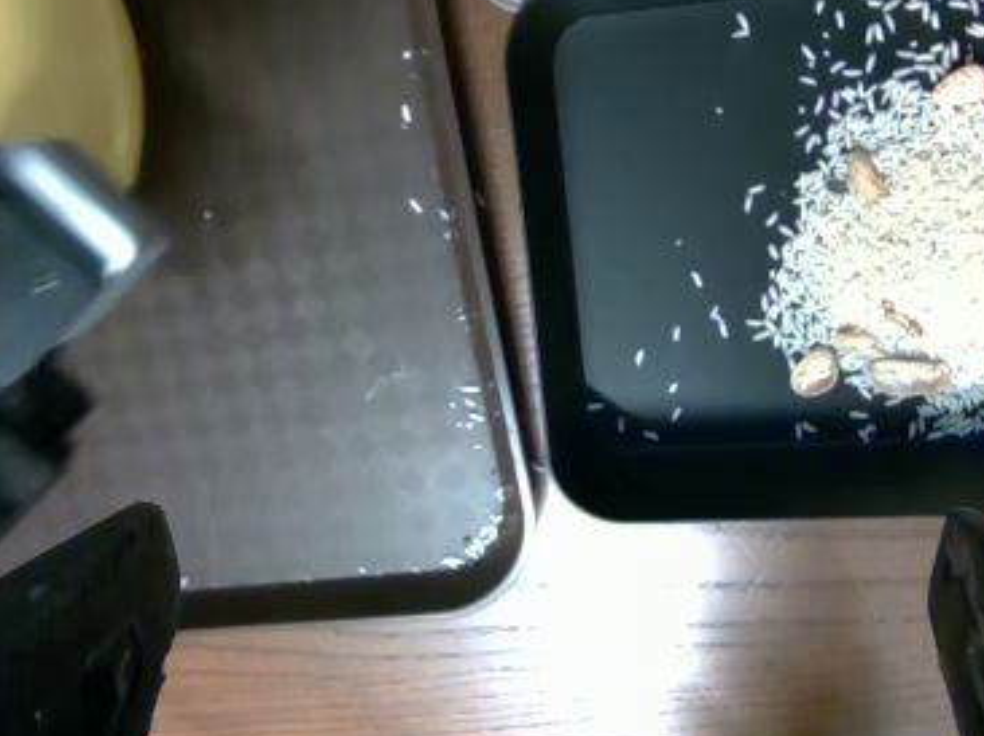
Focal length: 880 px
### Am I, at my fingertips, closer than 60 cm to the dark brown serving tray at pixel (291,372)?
yes

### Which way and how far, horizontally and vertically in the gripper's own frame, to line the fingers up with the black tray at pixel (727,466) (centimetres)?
It's 7 cm right and 14 cm down in the gripper's frame.

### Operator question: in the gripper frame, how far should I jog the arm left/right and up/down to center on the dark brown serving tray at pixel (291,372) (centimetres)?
Move 10 cm left and 12 cm down.

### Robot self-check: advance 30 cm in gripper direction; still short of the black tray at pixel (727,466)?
no

